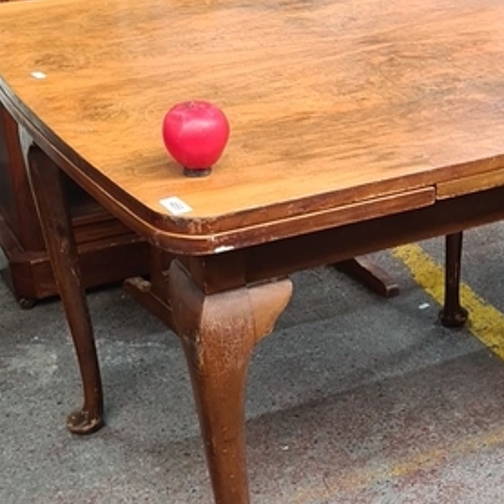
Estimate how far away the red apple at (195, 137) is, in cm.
136.7
